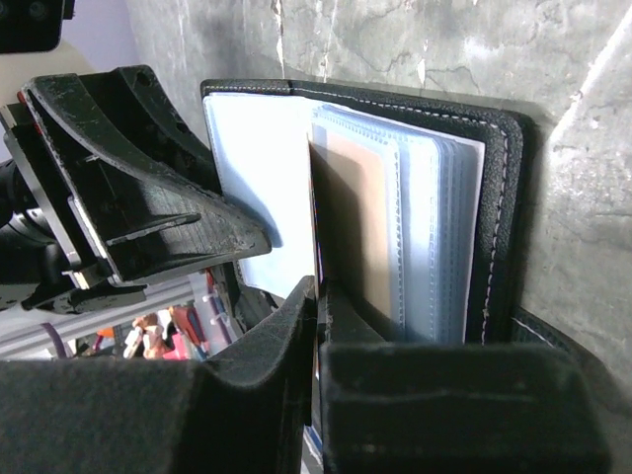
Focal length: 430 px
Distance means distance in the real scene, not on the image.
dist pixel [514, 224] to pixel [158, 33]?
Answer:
About 41.7 centimeters
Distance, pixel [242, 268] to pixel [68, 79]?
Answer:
About 11.7 centimeters
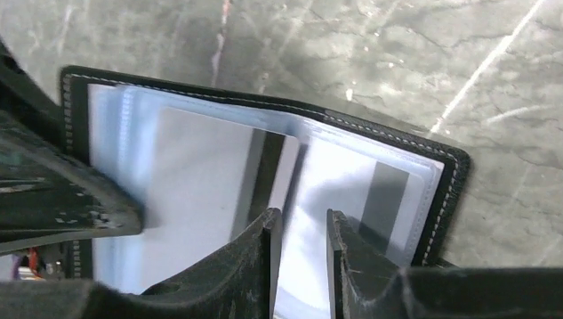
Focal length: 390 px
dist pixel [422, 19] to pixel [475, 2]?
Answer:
About 1.8 centimeters
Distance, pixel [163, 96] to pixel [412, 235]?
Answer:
About 10.2 centimeters
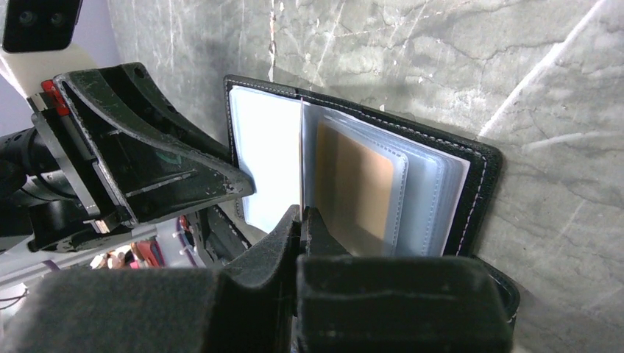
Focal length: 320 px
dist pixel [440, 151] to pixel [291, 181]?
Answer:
About 9.2 centimeters
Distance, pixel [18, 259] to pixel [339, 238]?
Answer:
About 36.5 centimeters
